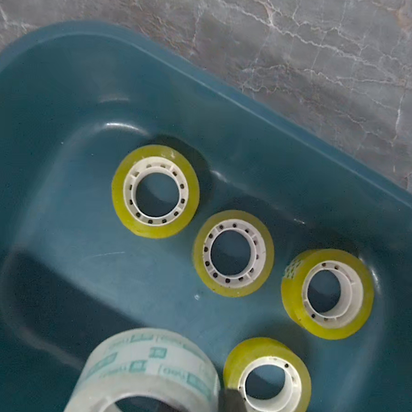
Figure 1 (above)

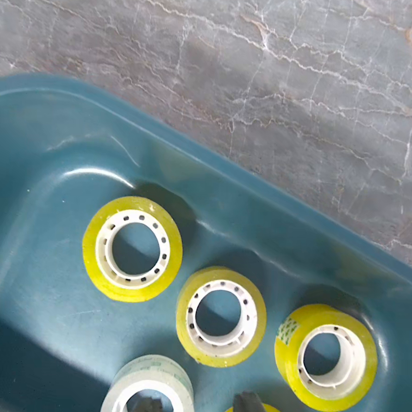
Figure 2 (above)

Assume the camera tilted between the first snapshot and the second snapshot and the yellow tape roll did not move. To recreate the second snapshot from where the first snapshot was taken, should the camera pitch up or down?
up
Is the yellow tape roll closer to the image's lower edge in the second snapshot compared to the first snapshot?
yes
